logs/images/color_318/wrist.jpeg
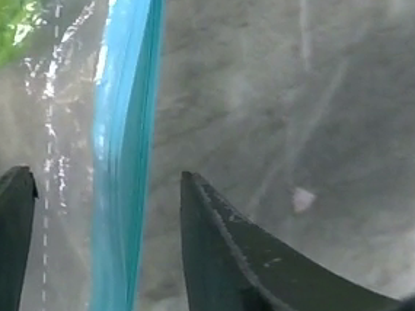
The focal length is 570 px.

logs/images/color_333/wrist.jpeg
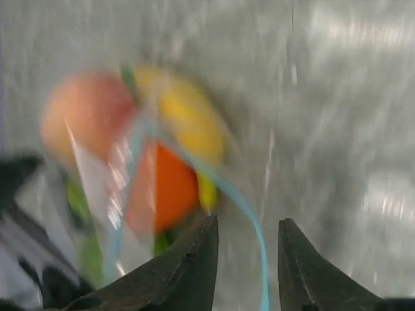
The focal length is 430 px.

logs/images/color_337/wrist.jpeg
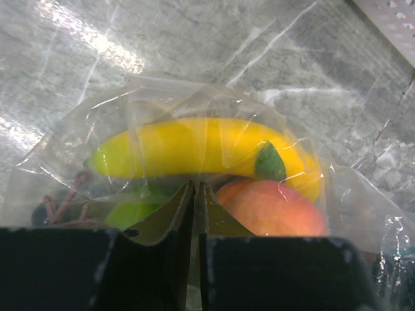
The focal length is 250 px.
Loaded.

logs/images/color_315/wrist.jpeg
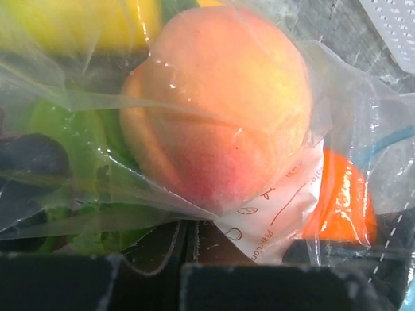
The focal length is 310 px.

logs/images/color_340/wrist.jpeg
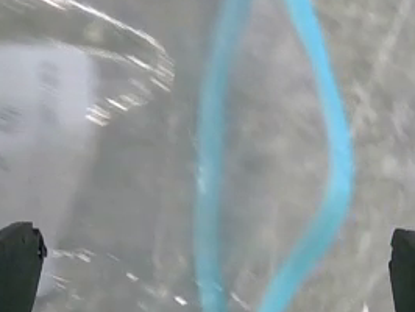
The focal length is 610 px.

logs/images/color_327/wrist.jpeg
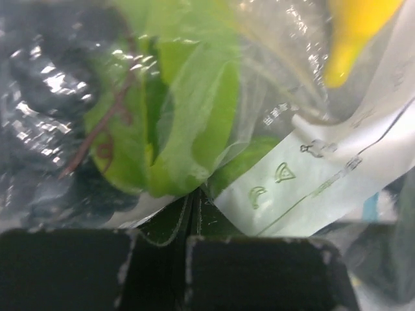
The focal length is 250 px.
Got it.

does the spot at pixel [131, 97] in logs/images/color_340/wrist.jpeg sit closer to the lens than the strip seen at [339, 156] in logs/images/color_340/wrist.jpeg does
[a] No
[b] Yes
[b]

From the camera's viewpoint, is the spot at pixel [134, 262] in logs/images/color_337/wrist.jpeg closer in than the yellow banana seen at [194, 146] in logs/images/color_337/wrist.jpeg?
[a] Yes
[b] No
[a]

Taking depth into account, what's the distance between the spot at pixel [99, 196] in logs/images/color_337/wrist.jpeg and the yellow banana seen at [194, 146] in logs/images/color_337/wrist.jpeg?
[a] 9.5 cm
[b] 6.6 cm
[b]

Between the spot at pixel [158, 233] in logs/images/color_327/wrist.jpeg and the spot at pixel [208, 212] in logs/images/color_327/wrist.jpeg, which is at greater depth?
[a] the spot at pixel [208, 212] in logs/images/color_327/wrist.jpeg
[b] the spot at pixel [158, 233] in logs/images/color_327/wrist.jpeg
[a]

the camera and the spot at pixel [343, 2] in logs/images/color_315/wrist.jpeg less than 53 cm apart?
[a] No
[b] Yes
[b]

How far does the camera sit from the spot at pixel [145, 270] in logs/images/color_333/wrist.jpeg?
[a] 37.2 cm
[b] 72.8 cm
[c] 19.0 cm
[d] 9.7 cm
[d]

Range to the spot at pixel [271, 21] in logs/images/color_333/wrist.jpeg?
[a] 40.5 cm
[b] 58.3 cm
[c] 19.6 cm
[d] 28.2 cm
[d]

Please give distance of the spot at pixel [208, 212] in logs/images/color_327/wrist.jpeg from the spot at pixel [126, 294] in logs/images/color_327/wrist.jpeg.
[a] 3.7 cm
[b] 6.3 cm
[b]

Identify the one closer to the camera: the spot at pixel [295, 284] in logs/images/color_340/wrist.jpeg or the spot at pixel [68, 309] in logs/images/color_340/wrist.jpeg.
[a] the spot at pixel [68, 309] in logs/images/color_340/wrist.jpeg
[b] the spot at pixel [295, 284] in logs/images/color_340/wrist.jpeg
[a]

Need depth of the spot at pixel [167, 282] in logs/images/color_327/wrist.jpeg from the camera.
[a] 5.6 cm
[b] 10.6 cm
[a]

